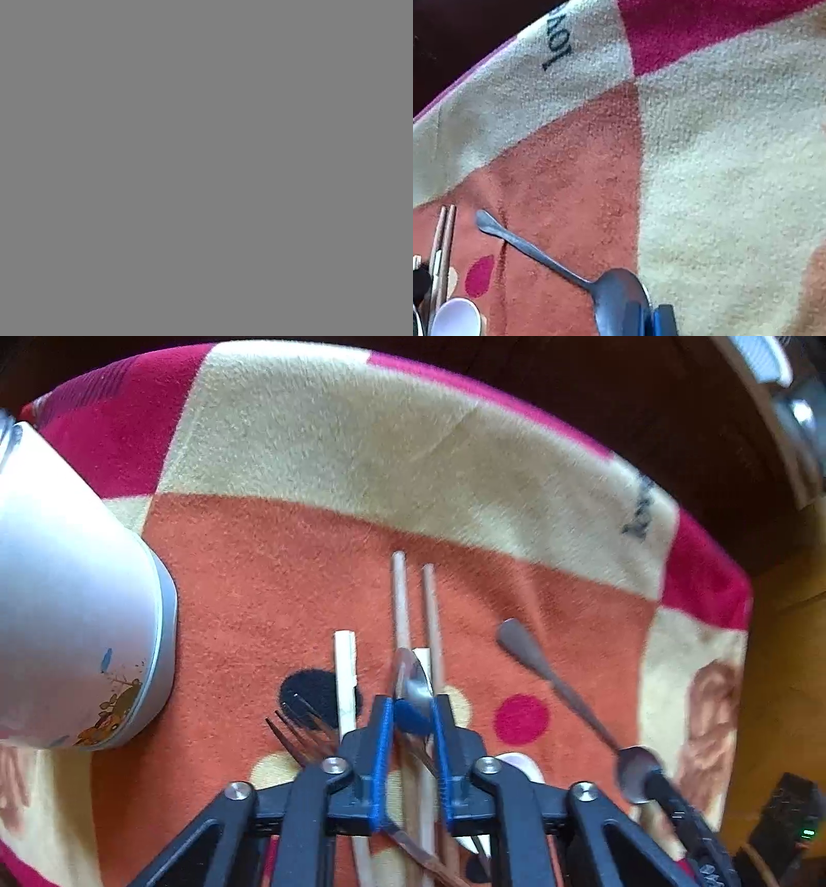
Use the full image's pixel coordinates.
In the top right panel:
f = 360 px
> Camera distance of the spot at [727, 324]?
Estimated at 11.3 cm.
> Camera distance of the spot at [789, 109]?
Estimated at 15.0 cm.
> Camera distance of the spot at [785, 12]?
Estimated at 16.3 cm.
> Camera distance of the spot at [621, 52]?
Estimated at 20.8 cm.
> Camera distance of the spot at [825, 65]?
Estimated at 14.7 cm.
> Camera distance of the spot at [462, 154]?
Estimated at 27.5 cm.
